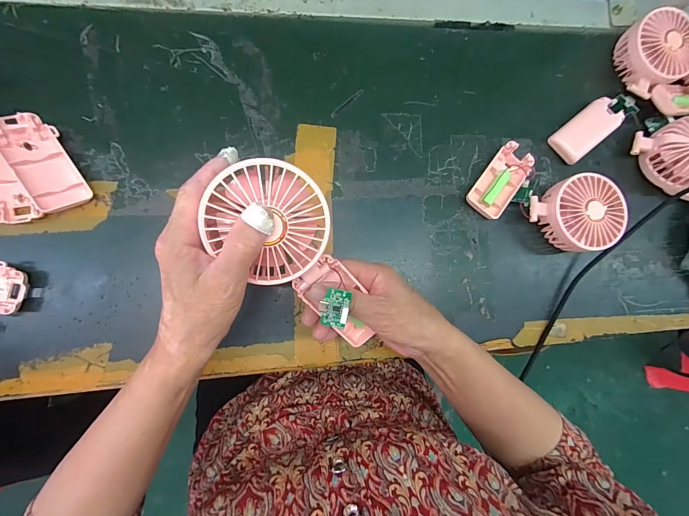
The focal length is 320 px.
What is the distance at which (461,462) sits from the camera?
0.240m

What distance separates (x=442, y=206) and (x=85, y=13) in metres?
0.443

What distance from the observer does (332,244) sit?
0.356 metres

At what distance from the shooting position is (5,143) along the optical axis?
295mm

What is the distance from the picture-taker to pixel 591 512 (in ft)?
0.713

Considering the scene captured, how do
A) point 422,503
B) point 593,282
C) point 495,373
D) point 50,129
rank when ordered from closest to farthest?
point 422,503, point 495,373, point 50,129, point 593,282

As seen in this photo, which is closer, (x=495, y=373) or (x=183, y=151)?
(x=495, y=373)

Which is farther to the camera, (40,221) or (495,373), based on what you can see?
(40,221)

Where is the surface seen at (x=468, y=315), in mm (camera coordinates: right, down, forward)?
(144, 67, 369)

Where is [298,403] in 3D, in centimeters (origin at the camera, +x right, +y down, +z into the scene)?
(-5.1, 16.1, 34.9)

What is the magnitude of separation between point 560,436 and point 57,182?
529 mm

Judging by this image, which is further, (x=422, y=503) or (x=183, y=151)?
(x=183, y=151)

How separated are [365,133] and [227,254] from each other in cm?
24.6

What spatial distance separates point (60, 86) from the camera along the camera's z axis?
329mm

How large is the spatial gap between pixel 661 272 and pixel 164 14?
0.672 meters

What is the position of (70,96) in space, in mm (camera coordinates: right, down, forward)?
(-284, -168, 329)

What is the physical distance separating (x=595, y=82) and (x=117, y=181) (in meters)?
0.588

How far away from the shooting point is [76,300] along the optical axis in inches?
12.45

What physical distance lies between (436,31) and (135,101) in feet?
1.179

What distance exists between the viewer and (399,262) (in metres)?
0.363

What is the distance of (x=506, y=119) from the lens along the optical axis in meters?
0.401

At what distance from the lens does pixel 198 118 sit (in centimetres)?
34.7

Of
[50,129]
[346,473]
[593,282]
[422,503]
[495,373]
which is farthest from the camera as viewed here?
[593,282]
